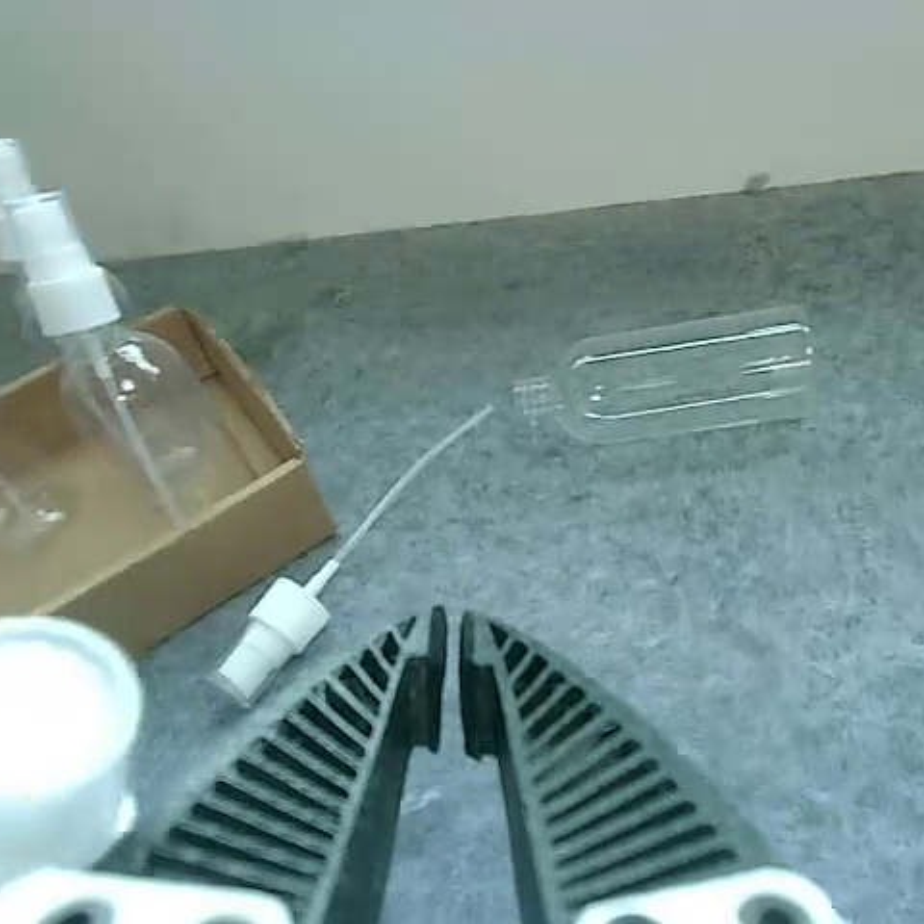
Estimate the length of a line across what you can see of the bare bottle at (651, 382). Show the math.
True size ≈ 12.3 cm
Edge pixels: (514, 401), (812, 360)
Apparent size = √((812 - 514)² + (401 - 360)²) = 301 px
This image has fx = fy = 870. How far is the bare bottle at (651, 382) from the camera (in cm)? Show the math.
Distance = focal length · true size / apparent size = 870 · 12.3 / 301 = 35.6 cm
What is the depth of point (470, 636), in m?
0.12
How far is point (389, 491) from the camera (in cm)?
33.8
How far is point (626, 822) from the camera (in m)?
0.09
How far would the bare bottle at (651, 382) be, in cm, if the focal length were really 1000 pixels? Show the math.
Distance = focal length · true size / apparent size = 1000 · 12.3 / 301 = 40.9 cm
